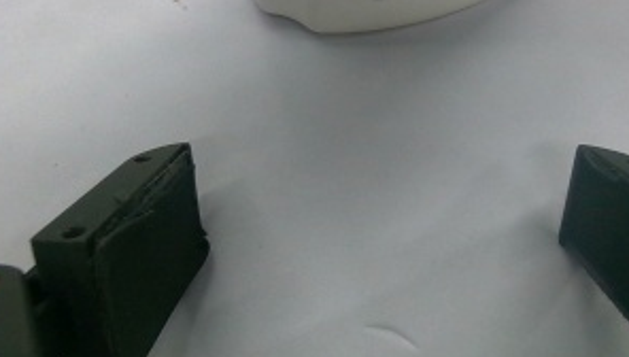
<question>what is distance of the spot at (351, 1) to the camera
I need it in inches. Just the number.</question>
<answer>4.3</answer>
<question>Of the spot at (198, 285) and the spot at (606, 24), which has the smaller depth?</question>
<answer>spot at (198, 285)</answer>
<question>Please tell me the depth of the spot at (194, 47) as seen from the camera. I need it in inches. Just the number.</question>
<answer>5.0</answer>
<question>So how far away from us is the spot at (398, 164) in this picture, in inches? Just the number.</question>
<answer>4.3</answer>
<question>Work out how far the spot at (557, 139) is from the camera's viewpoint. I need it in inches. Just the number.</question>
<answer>4.3</answer>
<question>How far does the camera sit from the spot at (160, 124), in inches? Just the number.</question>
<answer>4.6</answer>
